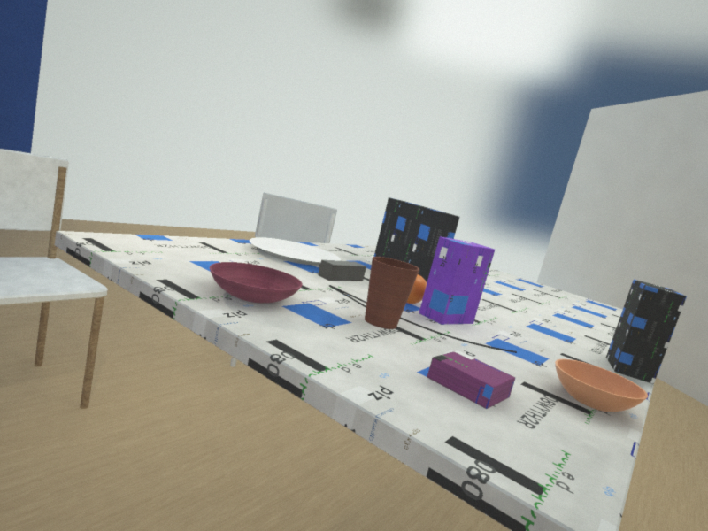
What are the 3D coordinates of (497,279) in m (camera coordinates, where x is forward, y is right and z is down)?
(1.653, 0.512, 0.049)

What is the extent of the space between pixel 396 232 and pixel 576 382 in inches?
28.41

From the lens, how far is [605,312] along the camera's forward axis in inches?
58.25

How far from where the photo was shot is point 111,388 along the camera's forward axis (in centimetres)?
186.7

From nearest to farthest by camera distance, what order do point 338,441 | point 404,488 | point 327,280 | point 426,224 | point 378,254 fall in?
point 327,280, point 426,224, point 378,254, point 404,488, point 338,441

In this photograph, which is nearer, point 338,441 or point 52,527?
point 52,527

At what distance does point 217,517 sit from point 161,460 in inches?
12.15

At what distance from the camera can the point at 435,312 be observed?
87.0cm

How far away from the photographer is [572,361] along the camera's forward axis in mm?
694

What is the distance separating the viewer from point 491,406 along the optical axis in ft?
1.795

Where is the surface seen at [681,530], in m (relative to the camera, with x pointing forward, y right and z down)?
(1.842, 1.300, 1.051)

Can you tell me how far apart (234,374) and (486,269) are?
1.657m

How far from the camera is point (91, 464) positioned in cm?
143.7

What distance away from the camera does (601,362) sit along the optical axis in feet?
2.845

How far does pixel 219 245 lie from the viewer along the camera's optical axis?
3.560 feet

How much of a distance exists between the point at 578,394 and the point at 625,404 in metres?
0.054

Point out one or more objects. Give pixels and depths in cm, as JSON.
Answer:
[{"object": "bowl", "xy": [600, 381], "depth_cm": 68.2}, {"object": "box", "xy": [413, 234], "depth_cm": 118.1}, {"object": "plate", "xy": [293, 250], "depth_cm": 122.1}, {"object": "cup", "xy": [388, 291], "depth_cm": 73.4}]

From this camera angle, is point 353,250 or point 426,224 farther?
point 353,250
